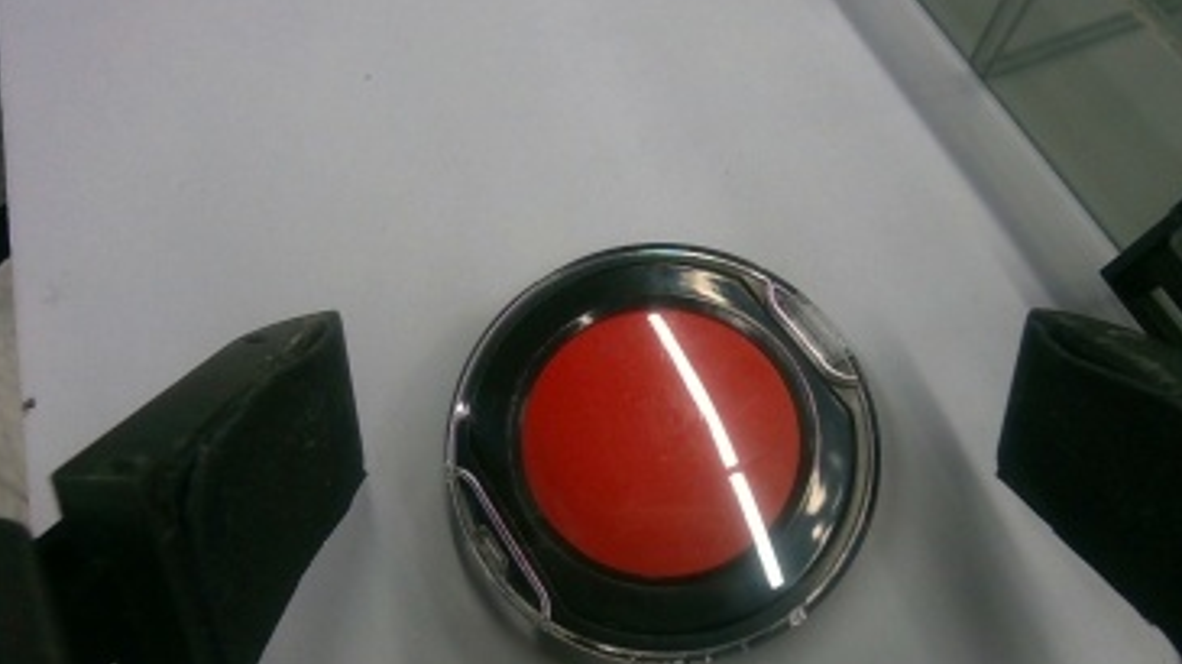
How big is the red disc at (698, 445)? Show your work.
Physical size ≈ 4.0 cm
Opposite edges: (522, 445), (798, 445)
Apparent size = 798 − 522 = 276 px
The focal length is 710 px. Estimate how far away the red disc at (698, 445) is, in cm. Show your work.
Distance from the camera = focal length × physical size ÷ apparent size = 710 × 4.0 ÷ 276 = 10.3 cm
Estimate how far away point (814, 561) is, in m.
0.096
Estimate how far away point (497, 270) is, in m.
0.120
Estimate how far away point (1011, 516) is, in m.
0.103
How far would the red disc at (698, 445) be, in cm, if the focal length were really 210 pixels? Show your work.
Distance from the camera = focal length × physical size ÷ apparent size = 210 × 4.0 ÷ 276 = 3.0 cm
